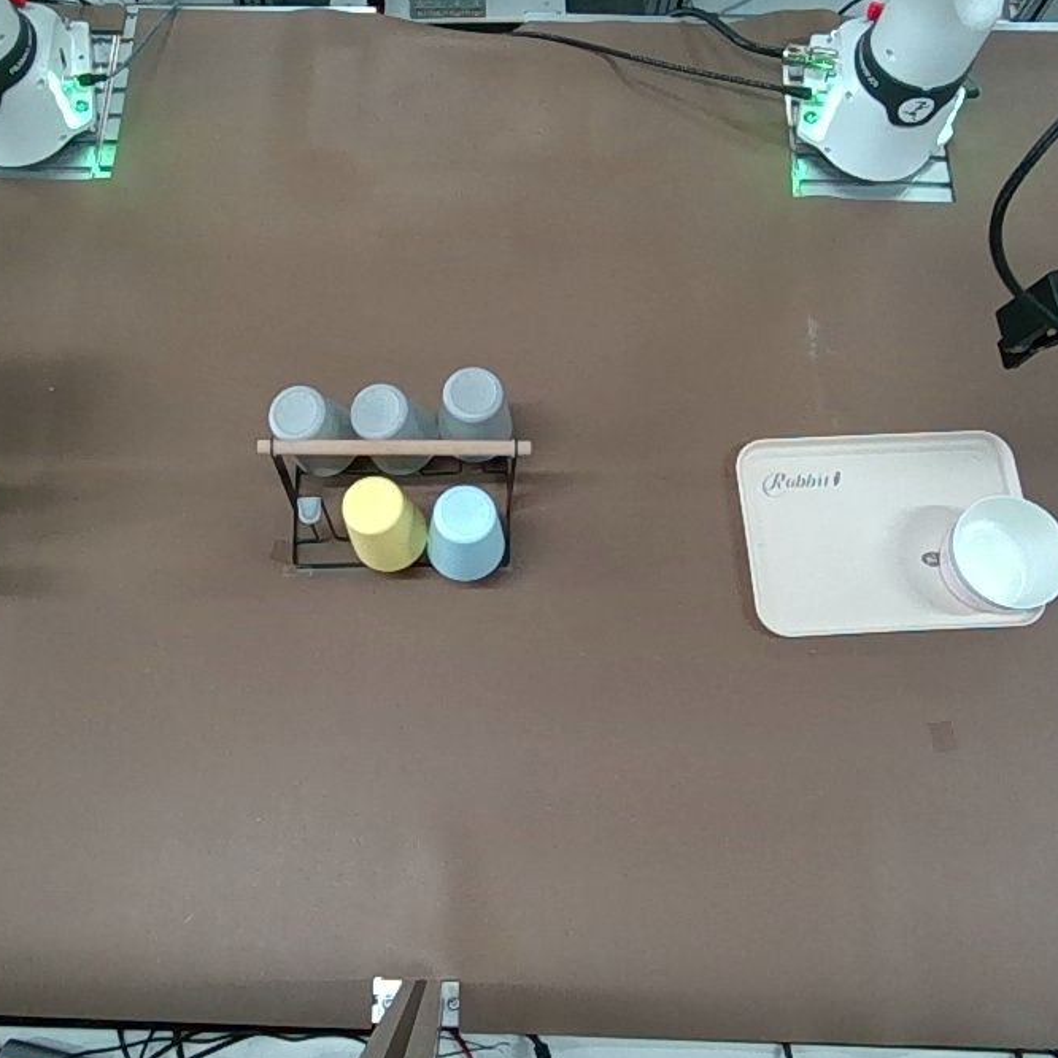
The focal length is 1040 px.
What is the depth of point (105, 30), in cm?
134.5
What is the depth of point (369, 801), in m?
1.029
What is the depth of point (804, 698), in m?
1.061
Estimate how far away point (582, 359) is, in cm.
118.8
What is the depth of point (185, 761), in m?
1.042
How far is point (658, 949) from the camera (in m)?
0.982
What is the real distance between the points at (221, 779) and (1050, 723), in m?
0.840
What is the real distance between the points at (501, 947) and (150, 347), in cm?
75.2
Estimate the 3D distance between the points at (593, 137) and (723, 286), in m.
0.252
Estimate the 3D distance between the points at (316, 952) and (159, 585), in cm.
40.5
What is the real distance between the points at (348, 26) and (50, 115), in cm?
39.2
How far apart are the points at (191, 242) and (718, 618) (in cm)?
75.0
